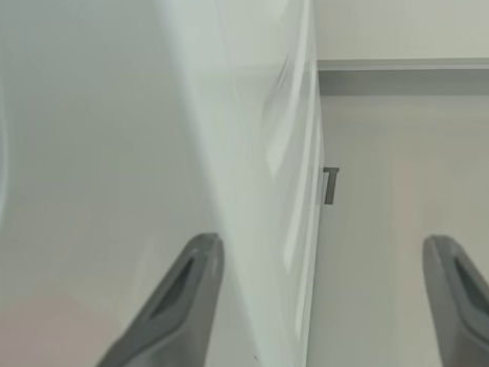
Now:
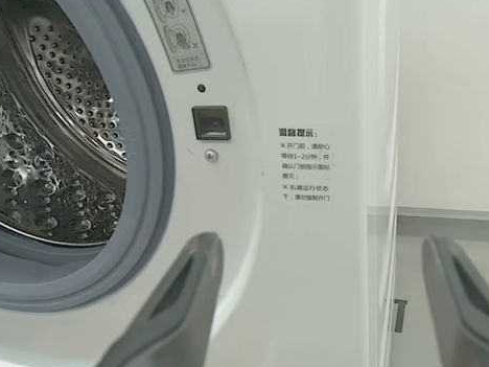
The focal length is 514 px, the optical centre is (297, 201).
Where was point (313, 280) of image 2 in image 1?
[113, 129]
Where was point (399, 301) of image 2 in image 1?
[330, 170]
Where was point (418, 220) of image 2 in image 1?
[352, 77]
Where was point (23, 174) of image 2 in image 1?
out of view
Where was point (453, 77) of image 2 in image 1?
out of view
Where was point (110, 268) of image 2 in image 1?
out of view
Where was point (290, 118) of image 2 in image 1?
out of view
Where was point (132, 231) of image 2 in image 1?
out of view
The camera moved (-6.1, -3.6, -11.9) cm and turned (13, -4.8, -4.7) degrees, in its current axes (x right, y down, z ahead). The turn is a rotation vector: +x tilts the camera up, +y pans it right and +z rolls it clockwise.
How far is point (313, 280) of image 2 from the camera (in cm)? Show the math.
Match in image 1: (113, 129)
Lens distortion: small
With the camera's turn undone = (113, 129) rotated by (-13, 4.8, 4.7) degrees = (163, 234)
Shift in x = 163 − 313 = -150 px
Pixels from centre = 163 − 297 = -134 px
Depth = (focal length × move right − pixels from centre × move ahead) / shift = (514 × (-6.1) − (-134) × (-11.9)) / (-150) = (-3135.4 − 1594.6) / (-150) = -4730 / (-150) = 31.5 cm
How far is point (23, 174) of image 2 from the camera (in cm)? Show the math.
Match in image 1: out of view, so can't triangulate
Depth by eye ≈ 62.1 cm
